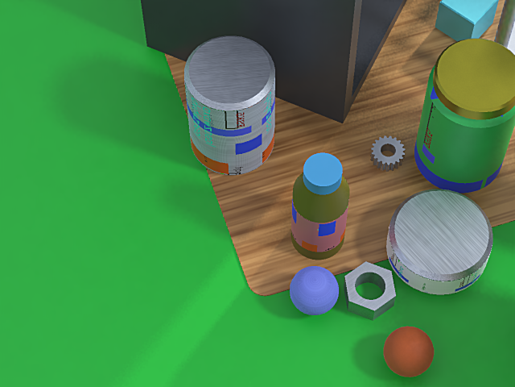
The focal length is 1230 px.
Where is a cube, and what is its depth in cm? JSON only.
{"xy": [465, 18], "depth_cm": 111.2}
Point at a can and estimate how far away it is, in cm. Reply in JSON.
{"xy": [231, 104], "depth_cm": 98.2}
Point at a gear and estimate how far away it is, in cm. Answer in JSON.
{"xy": [389, 147], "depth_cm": 108.3}
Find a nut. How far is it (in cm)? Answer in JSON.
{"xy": [373, 277], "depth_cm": 101.7}
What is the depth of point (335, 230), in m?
1.00
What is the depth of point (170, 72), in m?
1.13
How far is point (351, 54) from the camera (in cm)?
101.7
